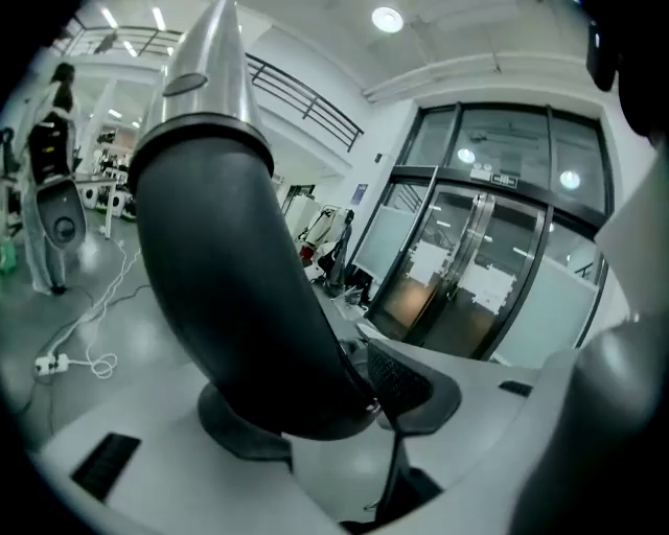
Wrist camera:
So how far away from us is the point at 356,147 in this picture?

about 11.1 feet

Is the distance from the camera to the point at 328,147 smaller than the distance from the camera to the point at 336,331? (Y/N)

N

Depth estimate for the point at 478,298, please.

about 4.9 feet

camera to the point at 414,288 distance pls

about 7.2 feet

